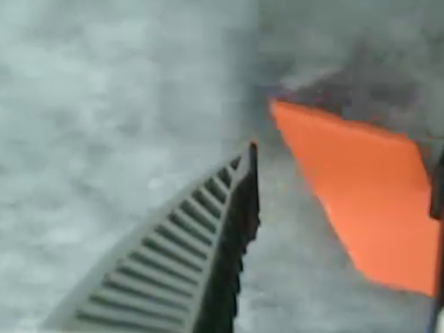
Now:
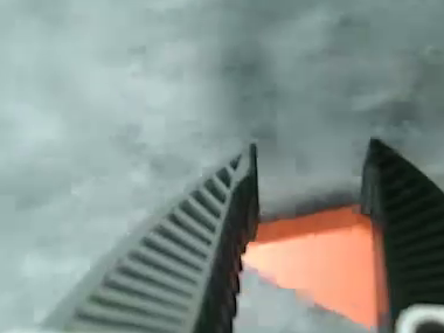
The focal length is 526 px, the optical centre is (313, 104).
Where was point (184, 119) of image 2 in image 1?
[115, 107]
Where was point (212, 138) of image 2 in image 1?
[145, 126]
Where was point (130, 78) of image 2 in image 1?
[58, 66]
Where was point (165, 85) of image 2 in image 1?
[94, 72]
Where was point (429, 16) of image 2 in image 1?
out of view
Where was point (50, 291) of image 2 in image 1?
out of view
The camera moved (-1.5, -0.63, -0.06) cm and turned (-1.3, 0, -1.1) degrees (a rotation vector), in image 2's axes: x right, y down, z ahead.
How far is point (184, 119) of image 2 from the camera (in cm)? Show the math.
Match in image 1: (115, 107)
Lens distortion: small
With the camera's turn undone = (115, 107) rotated by (1.3, 0, 1.1) degrees = (115, 91)
Shift in x = 115 - 184 = -69 px
Pixels from centre = 115 - 313 = -198 px
Depth = (focal length × move right - pixels from centre × move ahead) / shift = (526 × (-1.5) - (-198) × (-0.06)) / (-69) = (-789 - 11.88) / (-69) = -800.88 / (-69) = 11.6 cm
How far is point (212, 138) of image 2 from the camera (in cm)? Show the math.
Match in image 1: (145, 126)
Lens distortion: small
With the camera's turn undone = (145, 126) rotated by (1.3, 0, 1.1) degrees = (145, 111)
Shift in x = 145 - 212 = -67 px
Pixels from centre = 145 - 313 = -168 px
Depth = (focal length × move right - pixels from centre × move ahead) / shift = (526 × (-1.5) - (-168) × (-0.06)) / (-67) = (-789 - 10.08) / (-67) = -799.08 / (-67) = 11.9 cm
